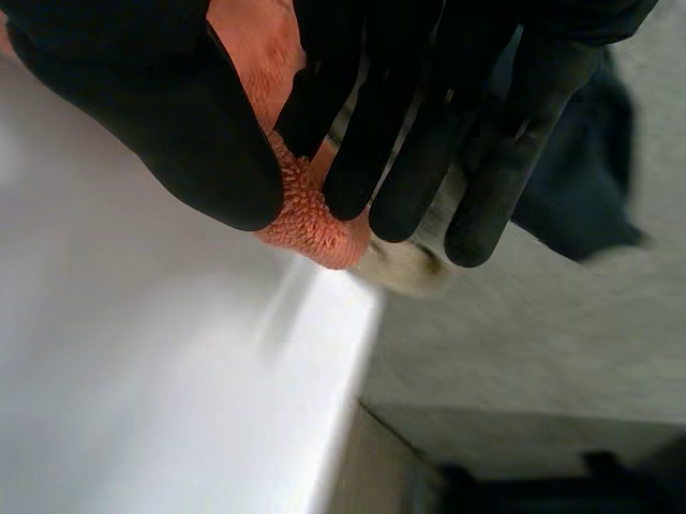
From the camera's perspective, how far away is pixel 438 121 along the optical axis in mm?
128

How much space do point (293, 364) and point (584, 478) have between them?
4.503 ft

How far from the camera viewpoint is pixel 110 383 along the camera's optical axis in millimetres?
161

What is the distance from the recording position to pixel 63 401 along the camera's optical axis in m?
0.149

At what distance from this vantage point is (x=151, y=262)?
178mm

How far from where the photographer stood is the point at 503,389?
1.092 meters

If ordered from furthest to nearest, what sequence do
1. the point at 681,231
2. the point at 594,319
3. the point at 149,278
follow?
the point at 594,319
the point at 681,231
the point at 149,278

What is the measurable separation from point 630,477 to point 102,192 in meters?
1.464

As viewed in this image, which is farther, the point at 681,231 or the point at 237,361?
the point at 681,231

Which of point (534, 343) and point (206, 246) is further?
point (534, 343)

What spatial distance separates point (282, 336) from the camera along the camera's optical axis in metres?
0.226

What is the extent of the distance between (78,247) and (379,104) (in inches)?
4.77

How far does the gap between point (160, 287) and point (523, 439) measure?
131.3 centimetres

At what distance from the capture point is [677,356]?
2.786 ft

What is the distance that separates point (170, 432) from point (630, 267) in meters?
0.832

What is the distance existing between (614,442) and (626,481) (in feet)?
0.475

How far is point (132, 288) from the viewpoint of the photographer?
0.559 ft

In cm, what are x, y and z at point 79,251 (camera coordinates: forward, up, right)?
(15.7, 0.1, -9.7)

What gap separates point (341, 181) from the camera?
13.2 cm

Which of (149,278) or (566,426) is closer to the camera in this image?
(149,278)

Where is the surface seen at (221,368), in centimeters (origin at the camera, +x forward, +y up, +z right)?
(19.3, -5.3, -5.4)

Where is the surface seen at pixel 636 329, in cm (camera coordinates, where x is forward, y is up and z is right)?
(83.9, -15.2, 59.5)

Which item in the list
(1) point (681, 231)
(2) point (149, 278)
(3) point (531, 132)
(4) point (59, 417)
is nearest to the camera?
(3) point (531, 132)
